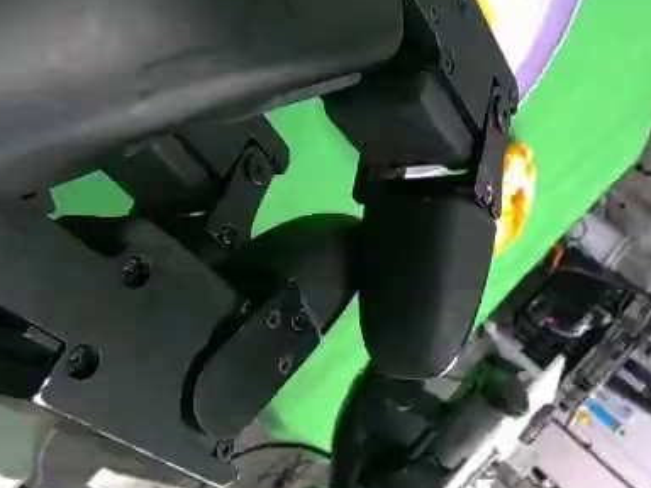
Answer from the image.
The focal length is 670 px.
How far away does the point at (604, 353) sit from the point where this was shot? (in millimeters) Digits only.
2881

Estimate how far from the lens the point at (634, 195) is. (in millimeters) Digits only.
2833

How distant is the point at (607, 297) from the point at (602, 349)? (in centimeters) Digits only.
24.8

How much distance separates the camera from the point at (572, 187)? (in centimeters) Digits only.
76.1

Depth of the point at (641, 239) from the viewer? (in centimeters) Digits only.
272.4

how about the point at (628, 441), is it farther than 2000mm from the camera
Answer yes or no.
yes

